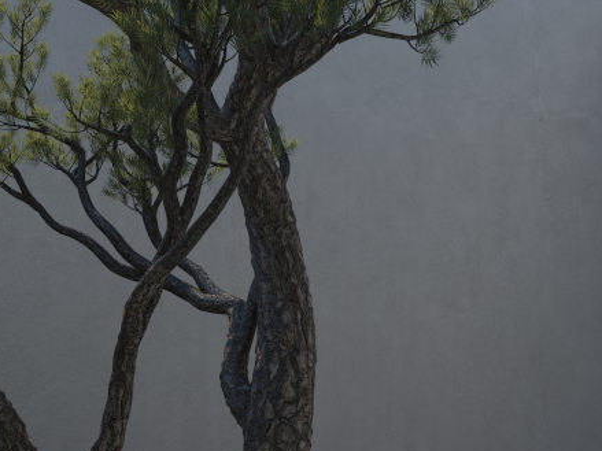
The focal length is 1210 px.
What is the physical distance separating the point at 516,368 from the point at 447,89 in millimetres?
1508

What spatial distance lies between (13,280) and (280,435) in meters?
3.06

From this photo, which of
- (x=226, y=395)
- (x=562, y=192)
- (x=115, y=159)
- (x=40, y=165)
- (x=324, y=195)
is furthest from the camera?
(x=562, y=192)

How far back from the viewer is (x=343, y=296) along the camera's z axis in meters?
6.01

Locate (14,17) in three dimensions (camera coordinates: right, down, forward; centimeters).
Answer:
(-75, -55, 325)

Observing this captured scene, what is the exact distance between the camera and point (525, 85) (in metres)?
6.48

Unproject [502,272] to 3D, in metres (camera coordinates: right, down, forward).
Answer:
(1.06, 0.25, 6.34)

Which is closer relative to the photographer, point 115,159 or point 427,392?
point 115,159

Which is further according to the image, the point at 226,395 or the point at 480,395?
the point at 480,395

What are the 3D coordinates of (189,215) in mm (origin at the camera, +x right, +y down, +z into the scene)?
(-210, -18, 2332)

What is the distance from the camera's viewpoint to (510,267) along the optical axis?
6365 mm

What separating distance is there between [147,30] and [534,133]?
15.3 ft

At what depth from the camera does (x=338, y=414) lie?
595 centimetres

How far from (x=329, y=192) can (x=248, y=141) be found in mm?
3833

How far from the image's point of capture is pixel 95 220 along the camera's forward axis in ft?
10.4

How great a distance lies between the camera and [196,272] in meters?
3.13

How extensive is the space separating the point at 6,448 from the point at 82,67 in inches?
132

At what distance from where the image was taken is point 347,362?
19.6ft

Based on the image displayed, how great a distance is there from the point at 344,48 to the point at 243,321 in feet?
11.3

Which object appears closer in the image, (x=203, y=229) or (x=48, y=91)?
(x=203, y=229)

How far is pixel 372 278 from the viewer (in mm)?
6070

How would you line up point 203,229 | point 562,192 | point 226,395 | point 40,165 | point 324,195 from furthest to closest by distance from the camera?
point 562,192
point 324,195
point 40,165
point 226,395
point 203,229

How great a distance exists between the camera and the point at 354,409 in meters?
5.98
